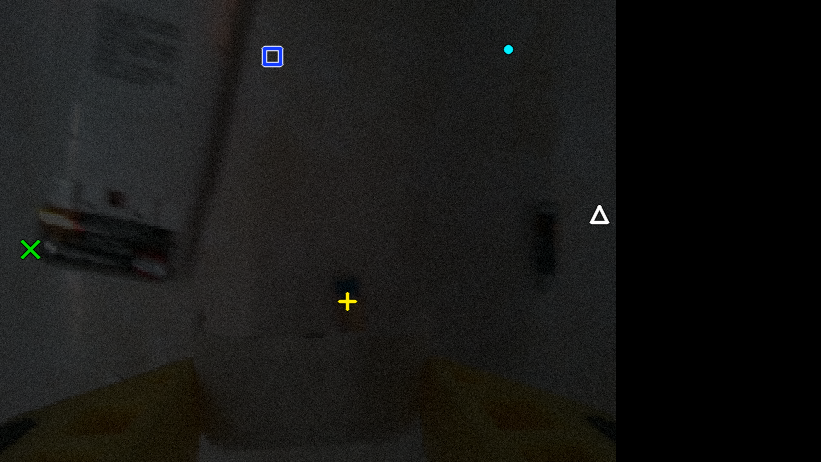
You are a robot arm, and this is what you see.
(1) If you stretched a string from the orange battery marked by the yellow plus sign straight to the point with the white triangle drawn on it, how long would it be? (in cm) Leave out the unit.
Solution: 13.5
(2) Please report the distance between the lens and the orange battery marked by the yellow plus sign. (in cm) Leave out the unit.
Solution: 16.0
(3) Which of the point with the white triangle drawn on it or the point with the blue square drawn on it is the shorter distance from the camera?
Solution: point with the blue square drawn on it
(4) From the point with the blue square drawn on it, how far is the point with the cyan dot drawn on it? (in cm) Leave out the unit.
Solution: 10.1
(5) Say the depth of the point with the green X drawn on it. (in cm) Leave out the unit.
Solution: 14.2
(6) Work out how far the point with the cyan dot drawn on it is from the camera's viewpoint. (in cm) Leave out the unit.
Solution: 16.1
